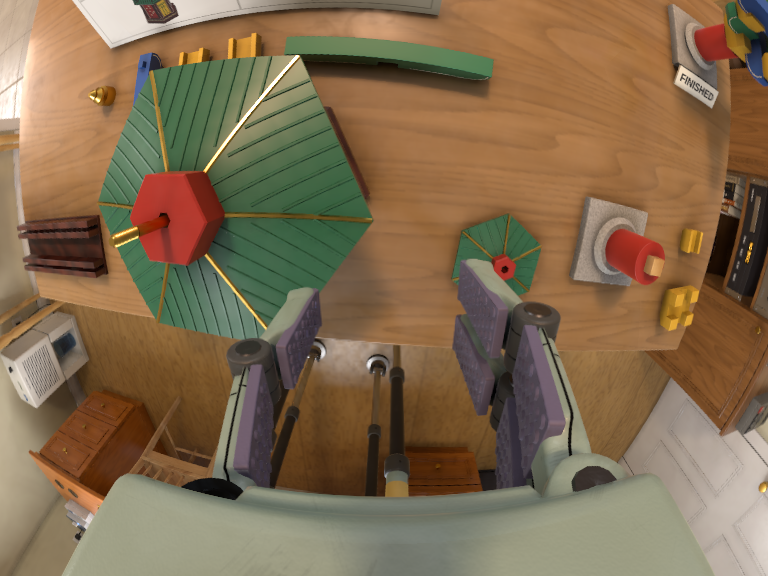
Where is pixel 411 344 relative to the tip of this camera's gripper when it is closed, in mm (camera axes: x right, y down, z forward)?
(32, 55, 265)

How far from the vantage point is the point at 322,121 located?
0.162 meters

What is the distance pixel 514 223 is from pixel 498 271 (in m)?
0.056

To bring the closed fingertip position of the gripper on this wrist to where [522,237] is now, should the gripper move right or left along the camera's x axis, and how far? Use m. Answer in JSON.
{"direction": "right", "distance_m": 0.148}

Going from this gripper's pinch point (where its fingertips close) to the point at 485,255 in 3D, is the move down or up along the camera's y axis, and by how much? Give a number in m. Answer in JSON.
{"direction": "up", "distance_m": 0.049}

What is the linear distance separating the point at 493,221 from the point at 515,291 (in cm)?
8.6

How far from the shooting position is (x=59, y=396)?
4.404 feet

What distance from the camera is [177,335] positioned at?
4.404 feet

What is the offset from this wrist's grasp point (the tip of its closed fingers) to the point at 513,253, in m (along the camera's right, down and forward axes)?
(0.137, -0.052, 0.201)

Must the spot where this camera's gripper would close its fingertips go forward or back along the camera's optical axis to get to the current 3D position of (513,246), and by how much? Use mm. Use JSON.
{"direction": "forward", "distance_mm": 200}

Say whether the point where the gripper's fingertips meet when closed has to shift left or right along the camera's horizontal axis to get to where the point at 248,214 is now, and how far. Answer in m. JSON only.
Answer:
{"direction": "left", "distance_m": 0.076}

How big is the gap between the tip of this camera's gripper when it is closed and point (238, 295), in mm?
111

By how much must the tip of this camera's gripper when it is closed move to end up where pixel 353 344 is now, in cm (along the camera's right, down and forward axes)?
(-12.8, 21.9, 120.0)

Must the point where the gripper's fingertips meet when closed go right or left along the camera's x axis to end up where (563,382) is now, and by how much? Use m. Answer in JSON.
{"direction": "right", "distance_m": 0.036}

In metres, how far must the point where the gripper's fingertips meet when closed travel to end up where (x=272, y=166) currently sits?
0.108

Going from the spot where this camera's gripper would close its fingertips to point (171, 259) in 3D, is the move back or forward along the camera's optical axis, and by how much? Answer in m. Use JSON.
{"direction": "forward", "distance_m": 0.019}

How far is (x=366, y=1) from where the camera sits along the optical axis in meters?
0.236

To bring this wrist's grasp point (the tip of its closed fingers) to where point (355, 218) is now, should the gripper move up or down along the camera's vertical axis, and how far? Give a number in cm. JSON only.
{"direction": "up", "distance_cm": 5.4}

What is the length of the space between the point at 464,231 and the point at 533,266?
93 mm

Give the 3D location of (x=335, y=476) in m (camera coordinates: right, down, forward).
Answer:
(-0.286, 1.113, 1.693)
